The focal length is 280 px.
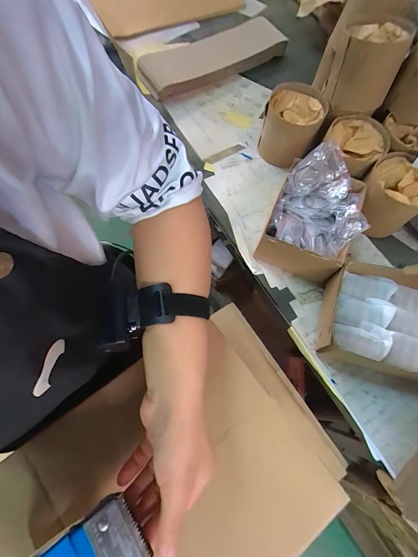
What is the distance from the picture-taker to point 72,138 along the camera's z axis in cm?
17.8

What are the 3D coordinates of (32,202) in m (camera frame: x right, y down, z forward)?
(-0.101, -0.044, 0.159)

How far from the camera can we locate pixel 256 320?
0.96 meters

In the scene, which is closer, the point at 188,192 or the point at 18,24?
the point at 18,24

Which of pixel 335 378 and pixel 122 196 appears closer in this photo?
pixel 122 196

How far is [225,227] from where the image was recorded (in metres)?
0.58

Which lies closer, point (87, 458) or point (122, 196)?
point (122, 196)

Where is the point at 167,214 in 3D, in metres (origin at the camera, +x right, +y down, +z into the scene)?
(-0.038, -0.059, 0.255)

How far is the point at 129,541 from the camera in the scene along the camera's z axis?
217 mm

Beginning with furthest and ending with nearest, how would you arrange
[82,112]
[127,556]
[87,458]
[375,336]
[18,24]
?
[375,336]
[87,458]
[127,556]
[82,112]
[18,24]

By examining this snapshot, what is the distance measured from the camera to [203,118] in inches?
26.17

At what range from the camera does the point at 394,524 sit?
52.5cm

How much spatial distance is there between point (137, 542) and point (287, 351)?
68.9 centimetres

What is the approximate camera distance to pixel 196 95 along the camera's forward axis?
697 millimetres

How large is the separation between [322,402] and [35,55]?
2.860 ft

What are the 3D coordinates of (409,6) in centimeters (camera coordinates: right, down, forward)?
(37.0, -50.2, 50.9)

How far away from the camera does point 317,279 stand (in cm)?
53.1

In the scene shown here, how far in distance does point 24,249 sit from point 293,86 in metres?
0.64

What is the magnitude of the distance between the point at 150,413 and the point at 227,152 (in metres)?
0.59

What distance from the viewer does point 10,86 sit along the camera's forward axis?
0.463 ft

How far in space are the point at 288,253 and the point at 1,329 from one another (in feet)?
1.39

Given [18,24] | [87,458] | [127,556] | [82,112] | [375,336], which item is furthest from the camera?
[375,336]

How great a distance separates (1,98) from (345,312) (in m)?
0.50
